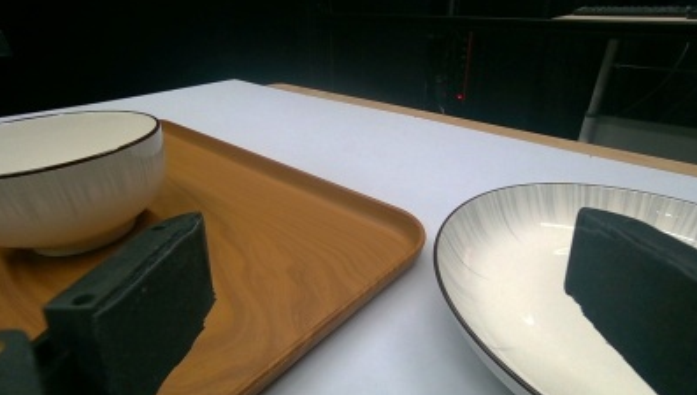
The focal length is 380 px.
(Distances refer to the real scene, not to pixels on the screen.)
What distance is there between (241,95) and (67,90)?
26.75 inches

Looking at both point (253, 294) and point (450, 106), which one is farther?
point (450, 106)

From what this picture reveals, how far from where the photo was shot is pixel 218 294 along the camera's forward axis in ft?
0.641

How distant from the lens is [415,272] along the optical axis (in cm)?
21.4

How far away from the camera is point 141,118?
259mm

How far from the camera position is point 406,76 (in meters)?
1.587

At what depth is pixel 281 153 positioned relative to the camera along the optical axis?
1.238 ft

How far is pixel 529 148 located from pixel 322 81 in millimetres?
1353

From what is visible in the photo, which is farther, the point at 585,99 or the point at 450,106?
the point at 450,106

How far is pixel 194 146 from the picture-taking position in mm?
387

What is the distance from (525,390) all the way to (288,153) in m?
0.304

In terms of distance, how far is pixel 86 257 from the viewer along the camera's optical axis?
0.223 meters

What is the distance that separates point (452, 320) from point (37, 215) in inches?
8.15

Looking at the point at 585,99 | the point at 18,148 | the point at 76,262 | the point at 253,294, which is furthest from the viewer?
the point at 585,99

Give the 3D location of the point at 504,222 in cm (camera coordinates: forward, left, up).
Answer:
(22.2, -9.2, -1.4)

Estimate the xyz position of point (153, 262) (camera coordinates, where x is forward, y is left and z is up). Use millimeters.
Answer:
(67, 34, -11)

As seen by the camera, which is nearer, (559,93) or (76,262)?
(76,262)

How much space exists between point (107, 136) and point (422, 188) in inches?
9.20

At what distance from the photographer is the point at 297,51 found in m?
1.531

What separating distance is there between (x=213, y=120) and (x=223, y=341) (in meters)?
0.370

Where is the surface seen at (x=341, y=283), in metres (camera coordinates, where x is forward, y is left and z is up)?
(0.200, 0.004, -0.045)

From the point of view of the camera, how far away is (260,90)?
625 mm

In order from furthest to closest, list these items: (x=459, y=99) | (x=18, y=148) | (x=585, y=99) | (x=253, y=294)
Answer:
(x=459, y=99) > (x=585, y=99) > (x=18, y=148) > (x=253, y=294)
